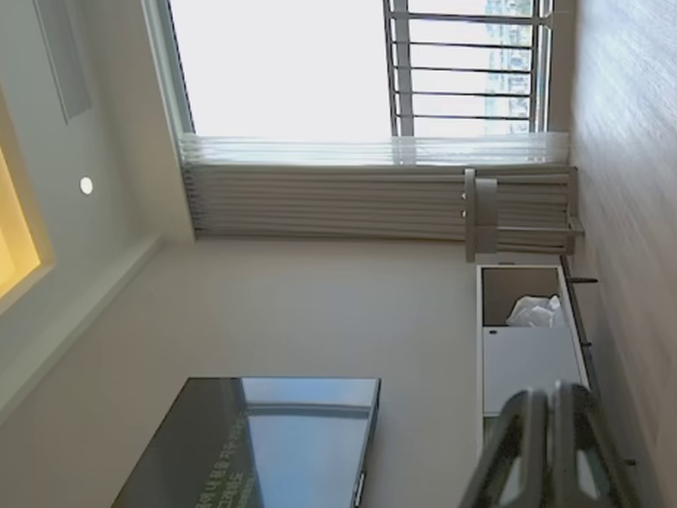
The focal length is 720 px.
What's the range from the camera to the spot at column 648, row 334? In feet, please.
5.9 ft
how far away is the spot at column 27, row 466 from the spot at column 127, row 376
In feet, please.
1.5 ft
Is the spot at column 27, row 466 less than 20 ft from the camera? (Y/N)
Y
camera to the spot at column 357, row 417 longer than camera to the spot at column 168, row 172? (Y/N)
N
